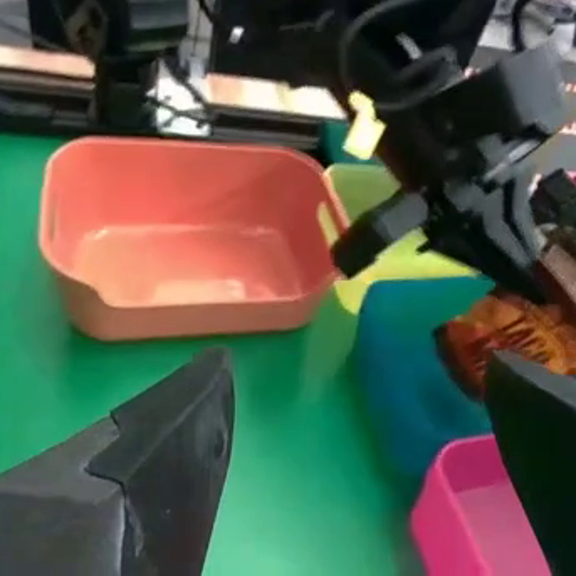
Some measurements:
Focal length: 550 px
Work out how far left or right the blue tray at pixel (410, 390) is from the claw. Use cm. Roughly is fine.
Right: 5 cm.
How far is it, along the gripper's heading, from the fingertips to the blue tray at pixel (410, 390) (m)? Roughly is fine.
0.20 m.
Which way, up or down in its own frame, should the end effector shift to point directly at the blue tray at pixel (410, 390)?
Down.
